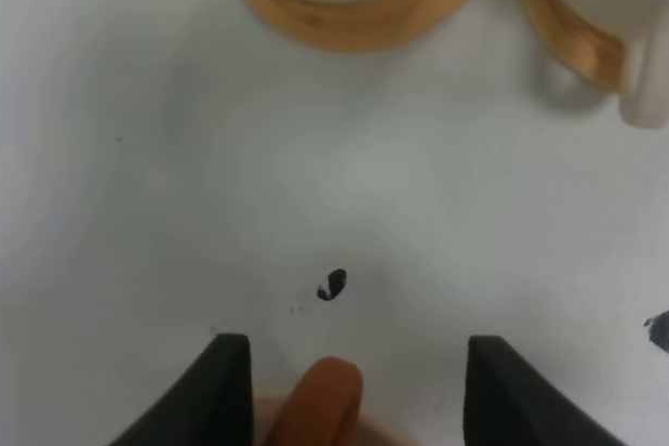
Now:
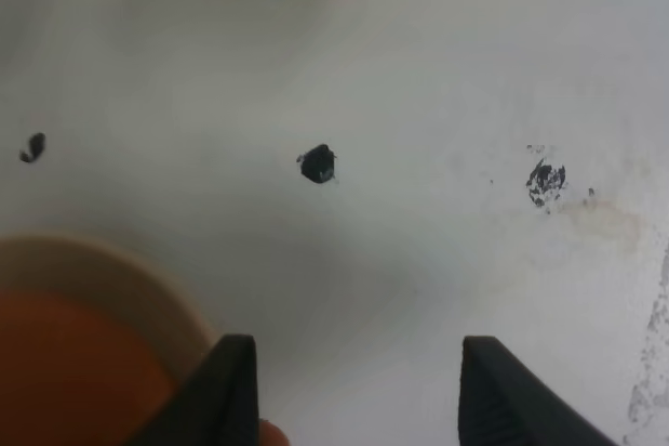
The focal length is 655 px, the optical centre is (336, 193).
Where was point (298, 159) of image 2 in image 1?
[647, 323]
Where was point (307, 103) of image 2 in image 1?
[660, 260]
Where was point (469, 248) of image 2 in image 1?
out of view
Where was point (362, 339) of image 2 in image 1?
out of view
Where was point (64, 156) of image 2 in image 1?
[366, 296]
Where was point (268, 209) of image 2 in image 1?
[606, 377]
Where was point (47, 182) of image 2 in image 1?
[344, 322]
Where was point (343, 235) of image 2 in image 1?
out of view
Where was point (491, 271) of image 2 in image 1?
out of view
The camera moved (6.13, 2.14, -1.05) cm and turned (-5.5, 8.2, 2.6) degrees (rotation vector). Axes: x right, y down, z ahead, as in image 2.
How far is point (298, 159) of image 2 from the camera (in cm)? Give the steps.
Match in image 1: (647, 323)
Lens distortion: small
Corrected for the turn = (647, 323) rotated by (5.5, -8.2, -2.6) degrees = (539, 242)
Parallax in x = 539 - 298 = 241 px
Pixels from centre = 539 - 336 = 203 px
Depth = (focal length × move right - pixels from centre × move ahead) / parallax = (655 × 6.13 - 203 × (-1.05)) / 241 = (4015.15 - (-213.15)) / 241 = 4228.3 / 241 = 17.5 cm
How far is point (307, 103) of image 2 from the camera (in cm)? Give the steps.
Match in image 1: (660, 260)
Lens distortion: small
Corrected for the turn = (660, 260) rotated by (5.5, -8.2, -2.6) degrees = (550, 183)
Parallax in x = 550 - 307 = 243 px
Pixels from centre = 550 - 336 = 214 px
Depth = (focal length × move right - pixels from centre × move ahead) / parallax = (655 × 6.13 - 214 × (-1.05)) / 243 = (4015.15 - (-224.7)) / 243 = 4239.85 / 243 = 17.4 cm
